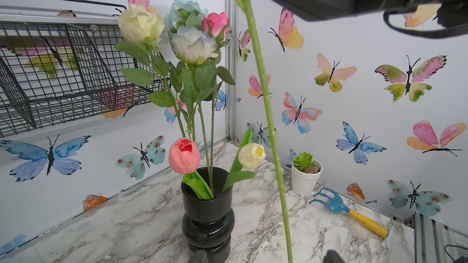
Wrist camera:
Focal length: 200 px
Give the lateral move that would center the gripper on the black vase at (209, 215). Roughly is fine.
Estimate: 91 mm to the left.
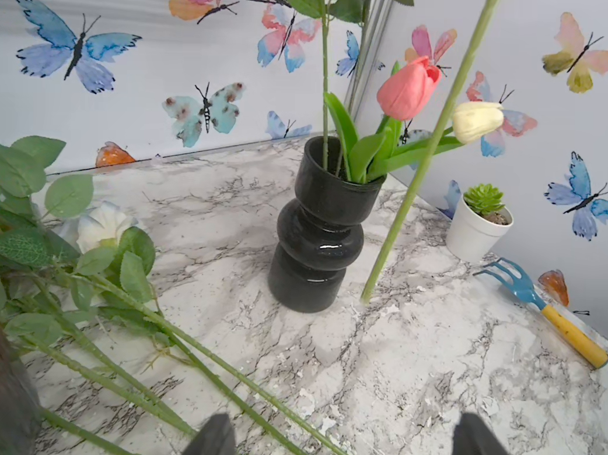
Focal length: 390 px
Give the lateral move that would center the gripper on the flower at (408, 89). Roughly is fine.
Estimate: 48 mm to the right.
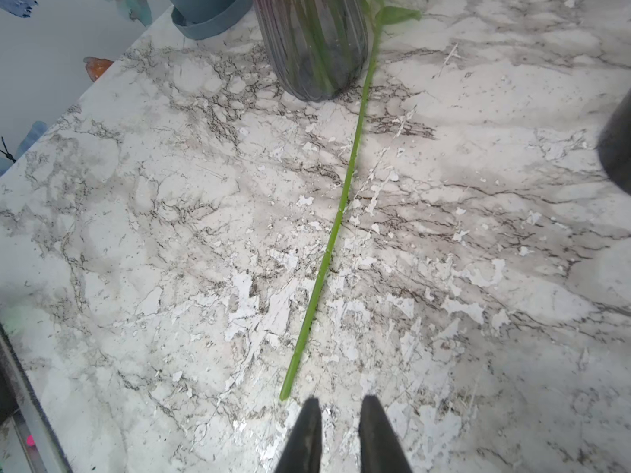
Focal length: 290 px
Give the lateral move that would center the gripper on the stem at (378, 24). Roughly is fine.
Estimate: 48 mm to the right.
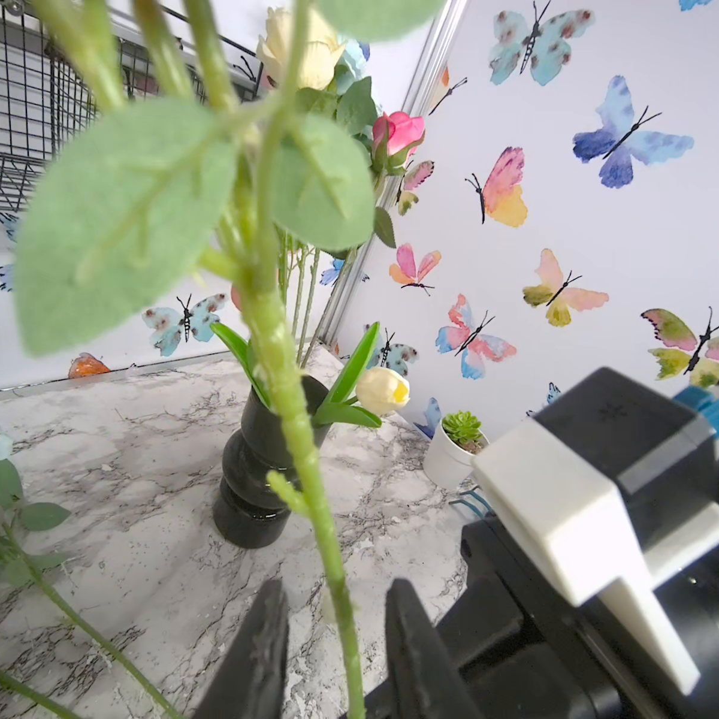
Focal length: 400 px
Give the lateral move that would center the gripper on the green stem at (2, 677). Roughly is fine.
Estimate: 246 mm to the left.
